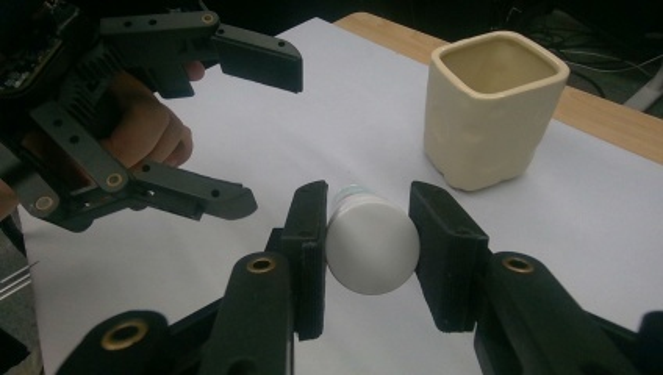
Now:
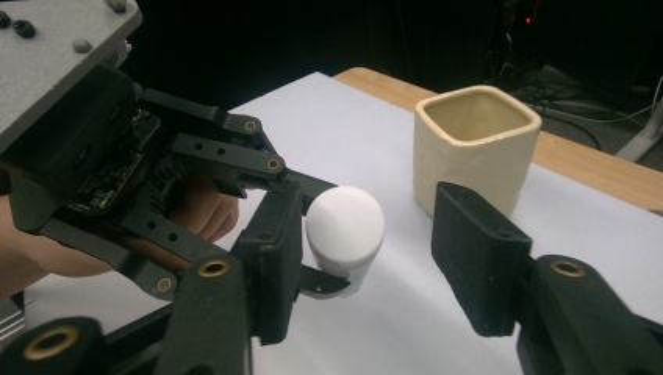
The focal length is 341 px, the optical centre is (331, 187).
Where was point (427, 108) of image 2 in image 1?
[443, 57]
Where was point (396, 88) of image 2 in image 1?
[401, 35]
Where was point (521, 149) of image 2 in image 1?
[545, 102]
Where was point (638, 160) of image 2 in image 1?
[643, 112]
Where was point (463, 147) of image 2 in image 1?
[483, 100]
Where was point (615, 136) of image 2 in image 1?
[621, 87]
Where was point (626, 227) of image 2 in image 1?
[643, 184]
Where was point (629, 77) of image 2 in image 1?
[645, 22]
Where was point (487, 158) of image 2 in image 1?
[508, 112]
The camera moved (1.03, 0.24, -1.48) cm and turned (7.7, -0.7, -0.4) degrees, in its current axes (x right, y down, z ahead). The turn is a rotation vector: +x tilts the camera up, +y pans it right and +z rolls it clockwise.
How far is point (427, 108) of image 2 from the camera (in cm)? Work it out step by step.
Match in image 1: (443, 57)
Lens distortion: small
With the camera's turn undone = (443, 57) rotated by (-7.7, 0.7, 0.4) degrees = (444, 108)
Parallax in x = 444 - 427 = 17 px
Pixels from centre = 444 - 331 = 113 px
Depth = (focal length * move right - pixels from centre * move ahead) / parallax = (341 * 1.03 - 113 * (-1.48)) / 17 = (351.23 - (-167.24)) / 17 = 518.47 / 17 = 30.5 cm
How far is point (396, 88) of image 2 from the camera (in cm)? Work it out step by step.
Match in image 1: (401, 35)
Lens distortion: small
With the camera's turn undone = (401, 35) rotated by (-7.7, 0.7, 0.4) degrees = (403, 87)
Parallax in x = 403 - 396 = 7 px, too small to triangulate
Depth: about 61.4 cm
